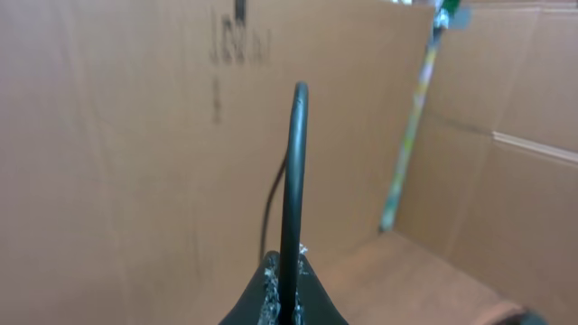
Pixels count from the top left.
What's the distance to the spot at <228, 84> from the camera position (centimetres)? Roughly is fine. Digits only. 50
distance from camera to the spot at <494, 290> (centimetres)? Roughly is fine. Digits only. 86
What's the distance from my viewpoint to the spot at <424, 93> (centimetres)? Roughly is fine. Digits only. 91
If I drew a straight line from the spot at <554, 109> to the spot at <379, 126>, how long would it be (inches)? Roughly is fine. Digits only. 16
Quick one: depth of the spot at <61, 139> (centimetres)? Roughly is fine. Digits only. 38
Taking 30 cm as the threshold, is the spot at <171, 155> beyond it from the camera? yes
